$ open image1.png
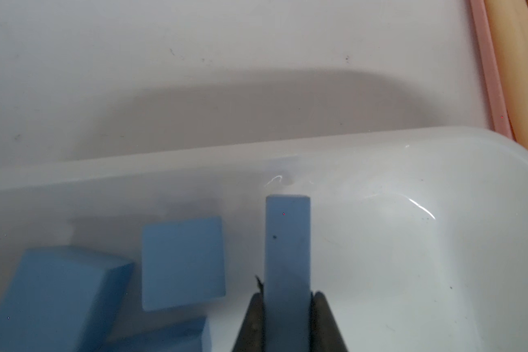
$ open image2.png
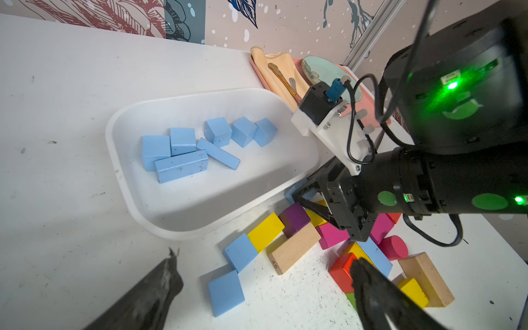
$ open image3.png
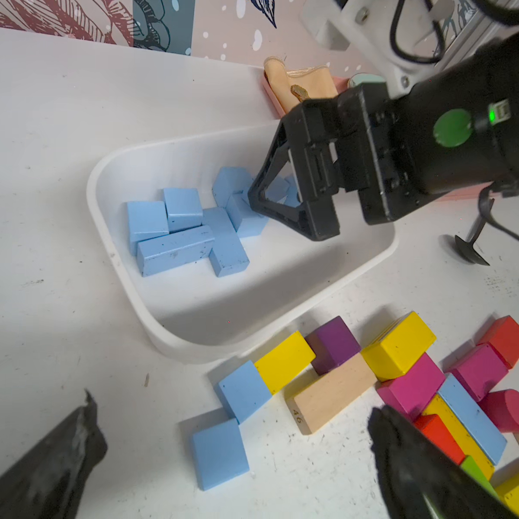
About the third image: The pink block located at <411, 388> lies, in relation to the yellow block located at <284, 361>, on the right side of it in the image.
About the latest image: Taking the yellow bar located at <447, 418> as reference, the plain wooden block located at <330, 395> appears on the left side in the photo.
